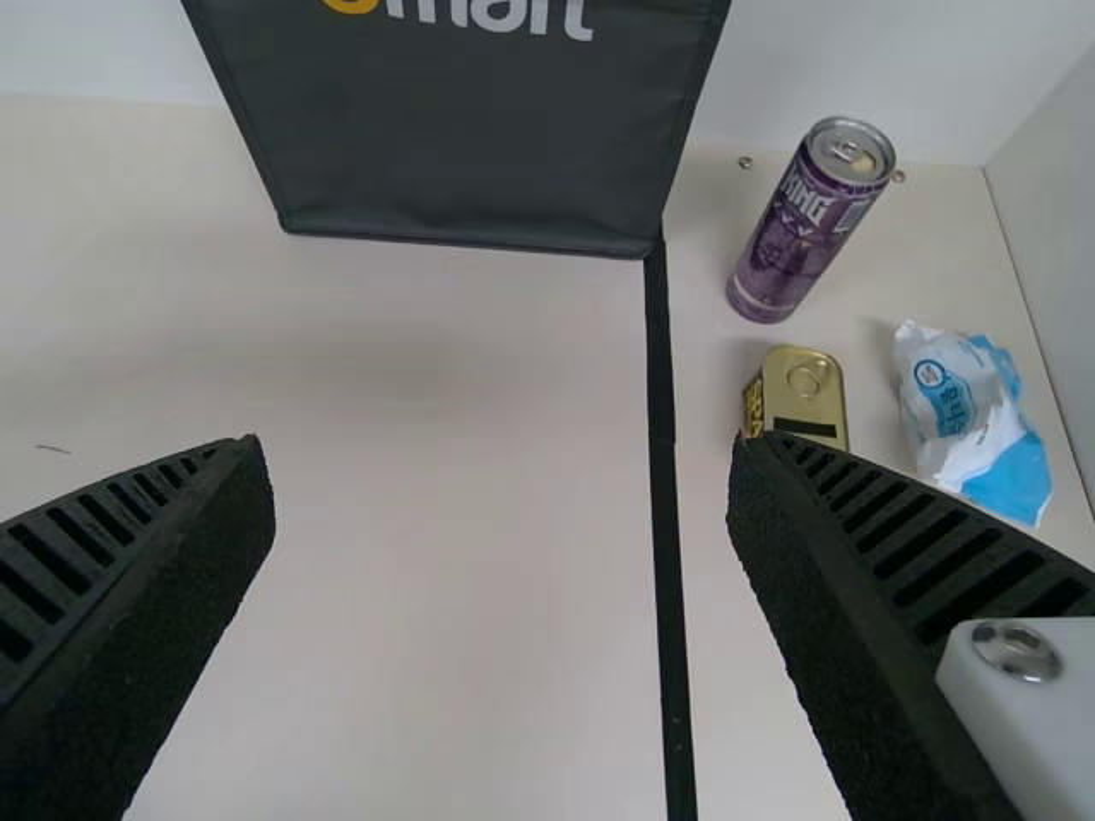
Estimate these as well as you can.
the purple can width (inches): 2.2
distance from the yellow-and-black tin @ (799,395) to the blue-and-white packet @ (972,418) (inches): 4.4
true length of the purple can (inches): 6.3
